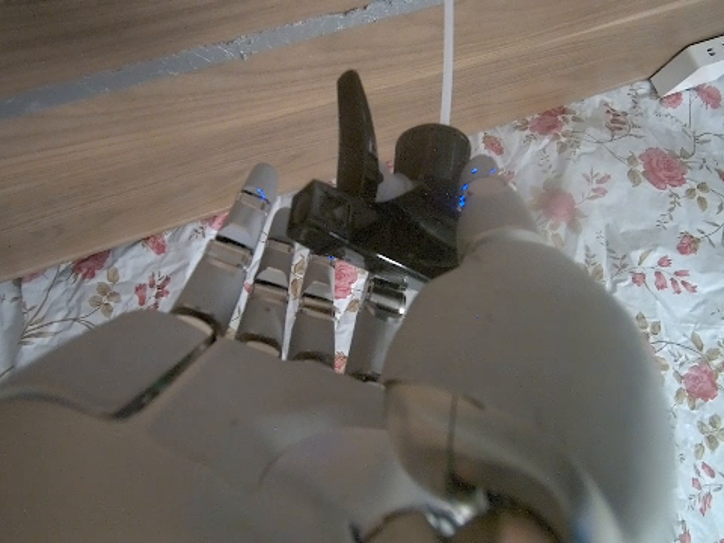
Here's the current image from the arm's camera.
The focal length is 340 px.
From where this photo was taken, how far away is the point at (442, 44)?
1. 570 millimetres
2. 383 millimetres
2
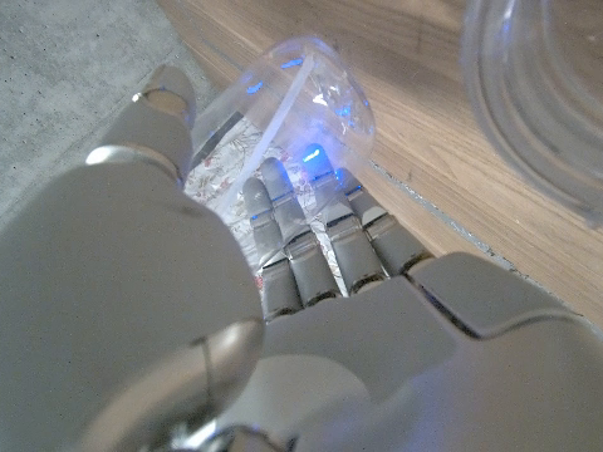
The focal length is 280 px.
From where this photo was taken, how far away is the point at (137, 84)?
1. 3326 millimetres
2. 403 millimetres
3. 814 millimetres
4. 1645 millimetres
3
